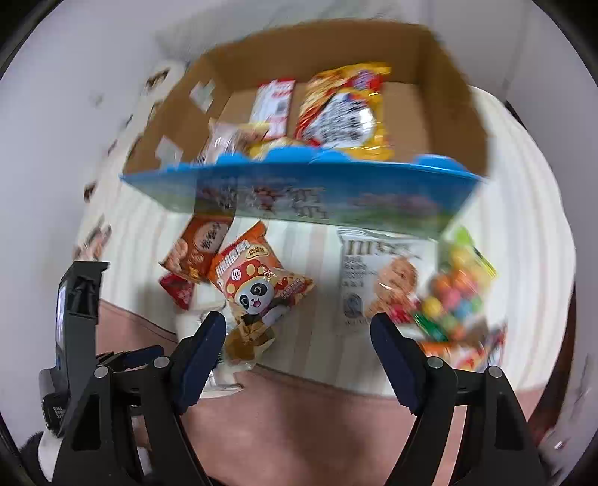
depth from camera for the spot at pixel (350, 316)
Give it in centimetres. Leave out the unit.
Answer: 19.0
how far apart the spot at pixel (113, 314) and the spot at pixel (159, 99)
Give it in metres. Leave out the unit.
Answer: 1.174
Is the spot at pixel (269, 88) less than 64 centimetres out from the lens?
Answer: yes
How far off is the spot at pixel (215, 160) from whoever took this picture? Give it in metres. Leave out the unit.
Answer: 0.229
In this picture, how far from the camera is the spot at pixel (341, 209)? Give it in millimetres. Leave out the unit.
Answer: 182
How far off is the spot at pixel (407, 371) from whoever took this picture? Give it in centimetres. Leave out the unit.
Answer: 6.8
